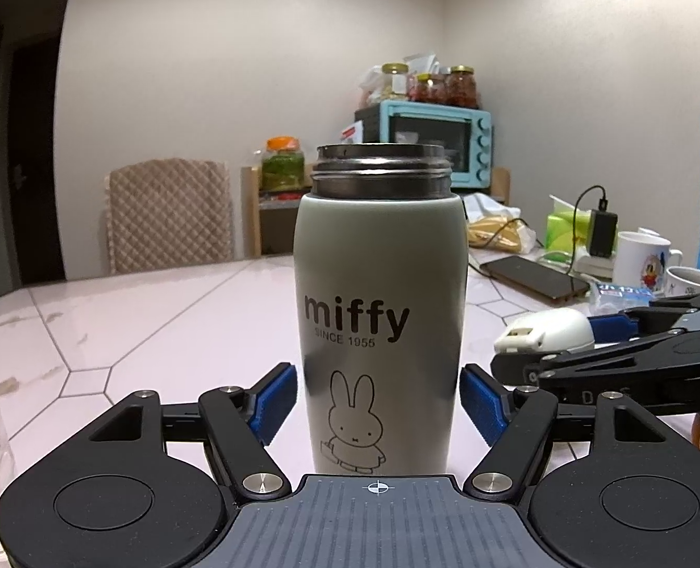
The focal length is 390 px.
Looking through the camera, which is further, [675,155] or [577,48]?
[577,48]

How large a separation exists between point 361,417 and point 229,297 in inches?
14.79

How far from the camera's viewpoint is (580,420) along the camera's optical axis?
0.081 m

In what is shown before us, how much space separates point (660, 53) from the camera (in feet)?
2.077

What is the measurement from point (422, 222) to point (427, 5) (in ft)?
5.685

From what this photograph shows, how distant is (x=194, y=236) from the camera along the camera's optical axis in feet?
3.830

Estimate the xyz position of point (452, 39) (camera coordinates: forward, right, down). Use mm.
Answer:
(1386, 423, -1047)

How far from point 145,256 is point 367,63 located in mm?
1072

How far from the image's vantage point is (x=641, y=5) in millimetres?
625

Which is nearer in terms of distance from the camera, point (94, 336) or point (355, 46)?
point (94, 336)

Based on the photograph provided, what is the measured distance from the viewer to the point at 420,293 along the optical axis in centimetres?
12.2

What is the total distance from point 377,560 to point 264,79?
1.456m

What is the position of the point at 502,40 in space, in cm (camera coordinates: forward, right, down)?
(114.3, 54.5, -89.4)

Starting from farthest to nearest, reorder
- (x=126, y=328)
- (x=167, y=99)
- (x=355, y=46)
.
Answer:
(x=355, y=46)
(x=167, y=99)
(x=126, y=328)

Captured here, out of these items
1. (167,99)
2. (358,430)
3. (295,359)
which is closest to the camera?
(358,430)

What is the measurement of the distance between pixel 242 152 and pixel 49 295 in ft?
3.113

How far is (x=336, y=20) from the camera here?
1.253m

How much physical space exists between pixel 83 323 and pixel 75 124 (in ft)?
3.646

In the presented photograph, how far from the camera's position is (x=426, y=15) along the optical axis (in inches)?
53.50

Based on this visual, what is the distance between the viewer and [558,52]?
3.099 ft

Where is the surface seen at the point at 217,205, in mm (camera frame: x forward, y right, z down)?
(1183, -427, -249)

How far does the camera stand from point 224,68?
1.179 metres

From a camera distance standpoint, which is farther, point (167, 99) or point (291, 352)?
point (167, 99)
